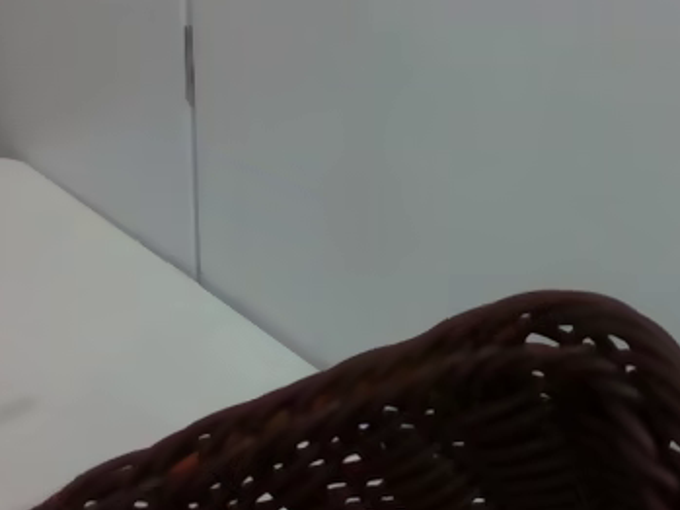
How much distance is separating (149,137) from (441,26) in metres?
0.28

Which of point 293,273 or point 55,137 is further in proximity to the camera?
point 55,137

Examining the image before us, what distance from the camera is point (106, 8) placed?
28.38 inches

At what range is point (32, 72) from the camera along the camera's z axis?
82.6 cm

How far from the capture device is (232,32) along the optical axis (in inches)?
24.66

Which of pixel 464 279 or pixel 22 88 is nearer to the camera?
pixel 464 279

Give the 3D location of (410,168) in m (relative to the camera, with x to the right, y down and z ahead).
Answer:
(0.033, -0.041, 0.553)

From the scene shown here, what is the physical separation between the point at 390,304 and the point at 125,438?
0.15 metres

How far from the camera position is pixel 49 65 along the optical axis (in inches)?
31.54

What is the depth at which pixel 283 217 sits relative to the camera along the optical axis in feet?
2.13

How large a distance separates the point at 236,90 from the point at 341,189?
89 millimetres

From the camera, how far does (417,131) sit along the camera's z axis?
1.773 feet

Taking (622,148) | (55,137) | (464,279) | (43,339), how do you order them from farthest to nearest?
(55,137)
(43,339)
(464,279)
(622,148)

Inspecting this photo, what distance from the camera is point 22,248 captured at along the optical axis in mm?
772

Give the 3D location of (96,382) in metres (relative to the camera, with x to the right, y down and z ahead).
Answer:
(-0.130, 0.069, 0.656)

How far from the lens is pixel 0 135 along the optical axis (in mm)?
904

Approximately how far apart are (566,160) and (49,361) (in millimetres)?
332

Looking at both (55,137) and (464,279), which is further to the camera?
(55,137)

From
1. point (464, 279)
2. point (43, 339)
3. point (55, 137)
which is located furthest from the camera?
point (55, 137)

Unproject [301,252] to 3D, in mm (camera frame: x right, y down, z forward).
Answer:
(-21, -2, 648)

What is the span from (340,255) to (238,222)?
0.09 metres

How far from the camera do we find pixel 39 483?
0.59 m

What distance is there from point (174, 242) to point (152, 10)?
0.494 feet
